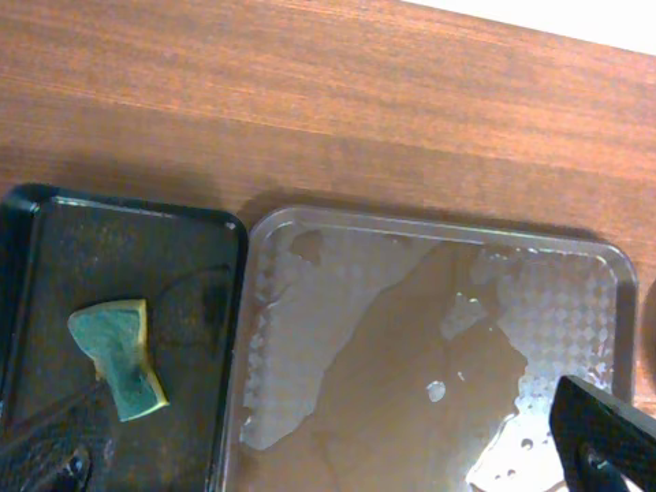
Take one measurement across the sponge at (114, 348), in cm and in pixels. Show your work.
Real size ≈ 9.6 cm
Edges: (104, 304), (130, 419)
Size in the image = √((130 − 104)² + (419 − 304)²) = 118 px
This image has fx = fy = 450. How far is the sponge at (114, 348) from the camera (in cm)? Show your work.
Depth = focal length × real size / size in the image = 450 × 9.6 / 118 = 36.6 cm
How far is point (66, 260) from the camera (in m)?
0.38
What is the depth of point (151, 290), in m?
0.39
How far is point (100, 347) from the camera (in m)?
0.35
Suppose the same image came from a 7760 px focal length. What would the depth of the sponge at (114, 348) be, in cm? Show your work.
Depth = focal length × real size / size in the image = 7760 × 9.6 / 118 = 631.3 cm
